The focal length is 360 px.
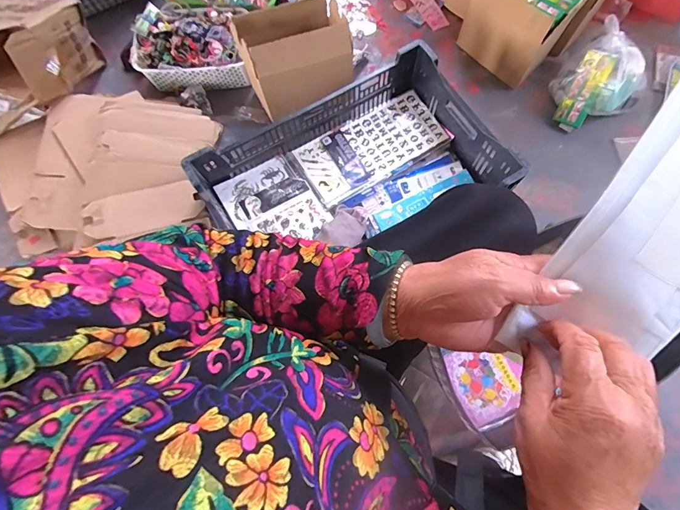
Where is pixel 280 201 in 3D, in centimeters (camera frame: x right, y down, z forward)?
(-13.6, -12.6, 85.2)

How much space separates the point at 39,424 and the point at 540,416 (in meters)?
0.25

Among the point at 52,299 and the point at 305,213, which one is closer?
the point at 52,299

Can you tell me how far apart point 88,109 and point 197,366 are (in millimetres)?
988

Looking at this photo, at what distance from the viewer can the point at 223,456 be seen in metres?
0.18

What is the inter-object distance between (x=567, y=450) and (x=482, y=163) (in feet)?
2.44

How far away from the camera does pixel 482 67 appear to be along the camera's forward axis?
101.5 cm

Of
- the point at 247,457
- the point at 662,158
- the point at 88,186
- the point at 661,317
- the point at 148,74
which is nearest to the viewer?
the point at 247,457

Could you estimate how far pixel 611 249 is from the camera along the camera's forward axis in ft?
0.76

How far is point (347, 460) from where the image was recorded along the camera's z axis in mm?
221

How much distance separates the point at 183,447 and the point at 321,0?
0.92 m

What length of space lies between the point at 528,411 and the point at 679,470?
33.14 inches

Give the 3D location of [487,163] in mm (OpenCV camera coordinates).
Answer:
(343, -212, 812)

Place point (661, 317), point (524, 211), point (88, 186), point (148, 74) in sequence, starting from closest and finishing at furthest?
1. point (661, 317)
2. point (524, 211)
3. point (88, 186)
4. point (148, 74)

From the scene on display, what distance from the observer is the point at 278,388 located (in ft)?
0.72

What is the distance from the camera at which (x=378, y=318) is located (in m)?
0.27

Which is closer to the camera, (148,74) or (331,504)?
(331,504)

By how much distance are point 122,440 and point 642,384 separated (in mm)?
275

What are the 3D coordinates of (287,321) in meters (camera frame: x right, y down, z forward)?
(-0.041, 0.053, 0.299)

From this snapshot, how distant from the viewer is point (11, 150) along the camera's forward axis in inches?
37.76

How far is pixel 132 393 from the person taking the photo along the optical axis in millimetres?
168

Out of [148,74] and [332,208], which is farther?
[148,74]

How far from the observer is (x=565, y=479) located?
0.20 m
